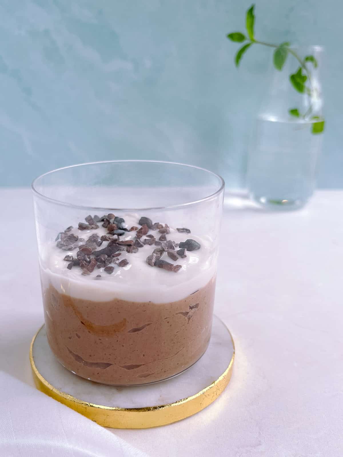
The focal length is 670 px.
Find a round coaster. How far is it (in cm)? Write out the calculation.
Position in the image: (138, 396)
Endpoints: (39, 390), (227, 383)
Size in the image = √((227 − 39)² + (390 − 383)²) = 188 px
Physical size ≈ 8.9 cm
Depth = focal length × physical size ÷ size in the image = 670 × 8.9 ÷ 188 = 31.7 cm
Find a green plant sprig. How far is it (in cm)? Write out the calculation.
Position in the image: (279, 64)
Endpoints: (245, 16), (324, 124)
Size in the image = √((324 − 245)² + (124 − 16)²) = 134 px
Physical size ≈ 11.1 cm
Depth = focal length × physical size ÷ size in the image = 670 × 11.1 ÷ 134 = 55.5 cm
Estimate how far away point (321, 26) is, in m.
0.598
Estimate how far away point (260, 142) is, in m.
0.593
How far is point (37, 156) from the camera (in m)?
0.623
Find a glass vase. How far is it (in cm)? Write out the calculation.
Position in the image: (288, 134)
Endpoints: (274, 208), (304, 47)
Size in the image = √((304 − 274)² + (208 − 47)²) = 164 px
Physical size ≈ 14.2 cm
Depth = focal length × physical size ÷ size in the image = 670 × 14.2 ÷ 164 = 58.0 cm
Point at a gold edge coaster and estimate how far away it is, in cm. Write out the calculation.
Position in the image: (137, 413)
Endpoints: (36, 387), (211, 402)
Size in the image = √((211 − 36)² + (402 − 387)²) = 176 px
Physical size ≈ 8.0 cm
Depth = focal length × physical size ÷ size in the image = 670 × 8.0 ÷ 176 = 30.5 cm
